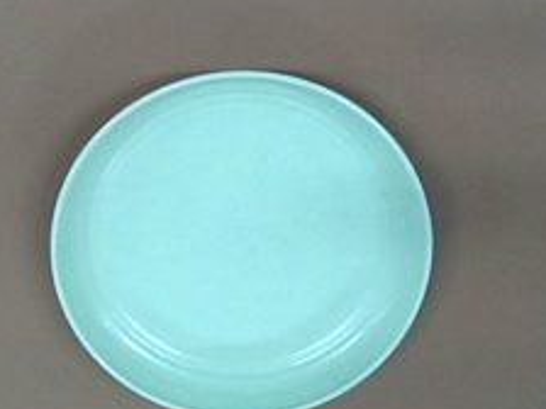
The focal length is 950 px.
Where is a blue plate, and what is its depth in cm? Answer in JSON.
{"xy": [244, 230], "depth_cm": 50.9}
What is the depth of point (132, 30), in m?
0.48
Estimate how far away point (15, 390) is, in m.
0.54
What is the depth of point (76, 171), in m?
0.48
